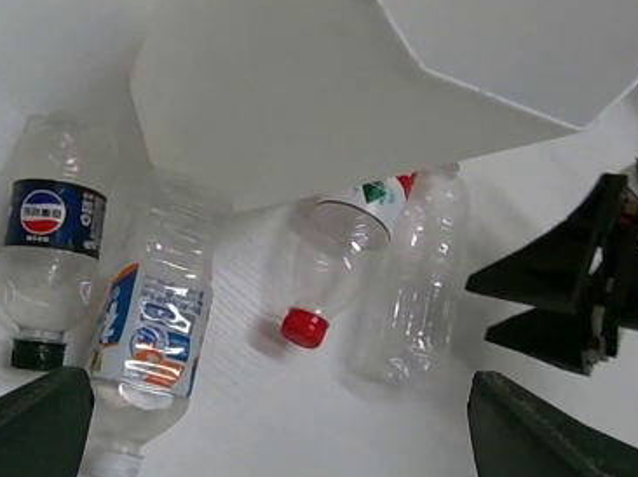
> Along the gripper's forward direction, how far do the fingertips have left to the blue-white-orange label at 56,214? A rough figure will do.
It's 21 centimeters.
> sideways move needed to align with the blue-white-orange label at 56,214? A rough figure will do.
14 centimeters to the left or so.
> Which direction and how far sideways to align the fingertips with the black-capped Pepsi bottle at 63,161? A rough figure will do.
That's 14 centimeters to the left.
